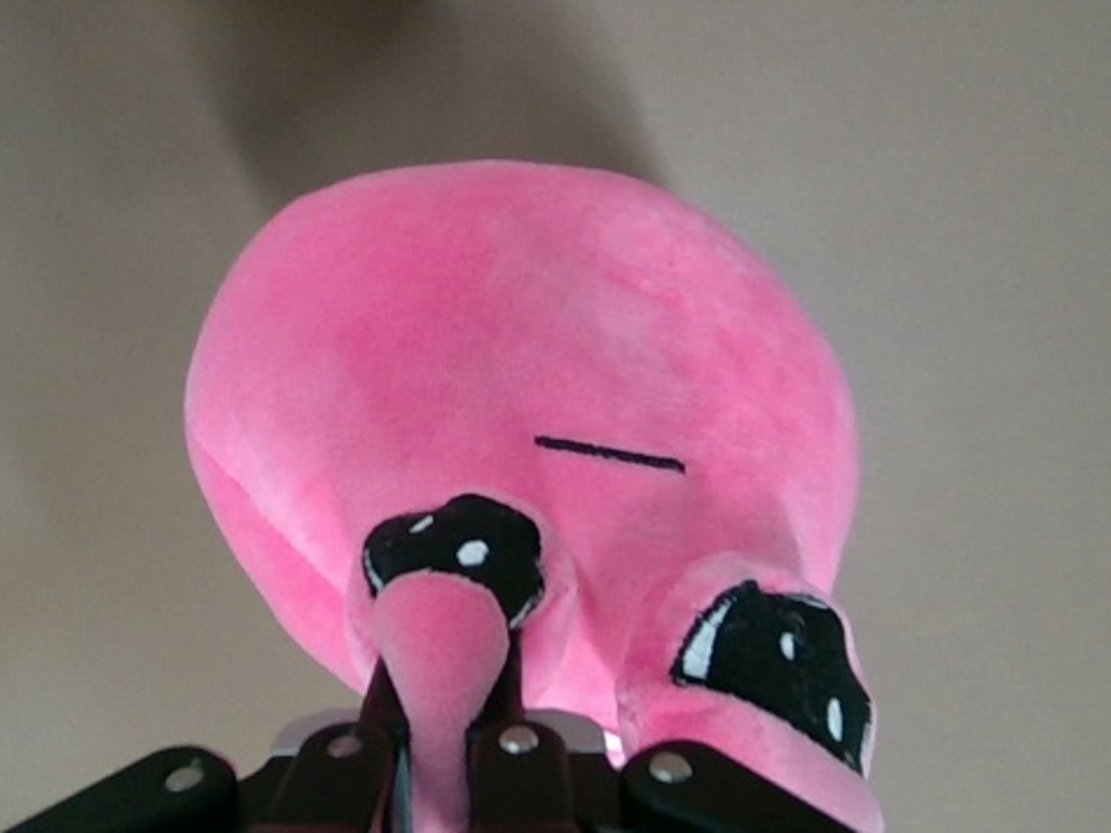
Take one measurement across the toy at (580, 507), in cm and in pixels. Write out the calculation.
Physical size: about 15.5 cm
Opposite edges: (230, 541), (854, 482)
Size in pixels = sqrt((854 - 230)^2 + (541 - 482)^2) = 627 px
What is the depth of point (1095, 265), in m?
0.447
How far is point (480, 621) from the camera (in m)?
0.147
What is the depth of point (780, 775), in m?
0.145
